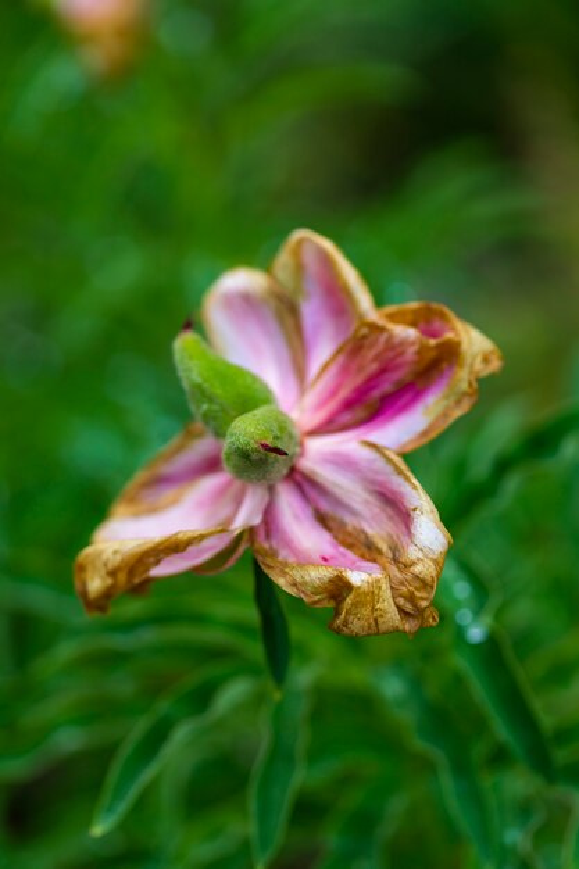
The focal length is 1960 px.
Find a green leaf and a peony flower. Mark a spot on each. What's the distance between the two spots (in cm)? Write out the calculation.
Green leaf: at (494, 669), depth ≈ 42.4 cm
Peony flower: at (301, 447), depth ≈ 40.7 cm
Offset in the image plane ≈ 6.4 cm
Depth offset = 42.4 − 40.7 = 1.7 cm
Straight-line distance = √(offset in the image plane² + depth offset²) = √(6.4² + 1.7²) = 6.6 cm
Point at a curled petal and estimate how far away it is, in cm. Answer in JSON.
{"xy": [400, 378], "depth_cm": 40.0}
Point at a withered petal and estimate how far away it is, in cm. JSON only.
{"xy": [354, 539], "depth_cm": 38.9}
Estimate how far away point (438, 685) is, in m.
0.47
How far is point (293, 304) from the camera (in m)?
0.43
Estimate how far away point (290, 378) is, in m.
0.42
